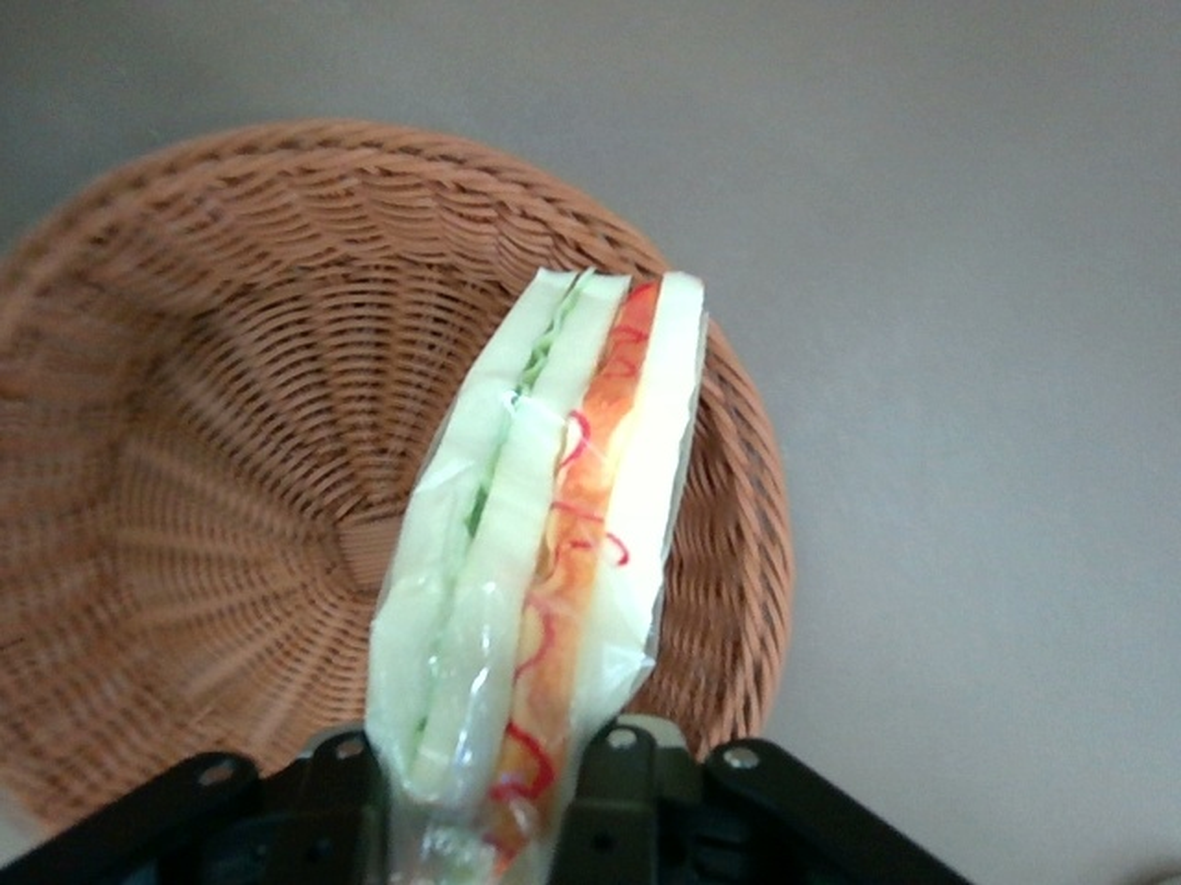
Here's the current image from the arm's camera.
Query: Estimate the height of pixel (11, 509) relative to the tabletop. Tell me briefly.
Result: Measured up from the tabletop, pixel (11, 509) is at 3.2 cm.
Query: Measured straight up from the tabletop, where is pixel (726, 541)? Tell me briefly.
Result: Pixel (726, 541) is 4.3 cm above the tabletop.
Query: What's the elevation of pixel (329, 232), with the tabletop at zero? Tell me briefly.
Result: Pixel (329, 232) is 2.6 cm above the tabletop.
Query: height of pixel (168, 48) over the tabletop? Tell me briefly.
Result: Pixel (168, 48) is 0.0 cm above the tabletop.
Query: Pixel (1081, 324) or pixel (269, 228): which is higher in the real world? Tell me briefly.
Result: The one that's higher is pixel (269, 228).
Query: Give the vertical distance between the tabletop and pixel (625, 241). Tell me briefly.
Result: Relative to the tabletop, the height of pixel (625, 241) is 5.3 cm.
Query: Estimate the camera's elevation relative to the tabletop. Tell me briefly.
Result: The lens's height over the tabletop is 28.0 cm.
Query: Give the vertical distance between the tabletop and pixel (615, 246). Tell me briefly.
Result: Relative to the tabletop, the height of pixel (615, 246) is 5.1 cm.
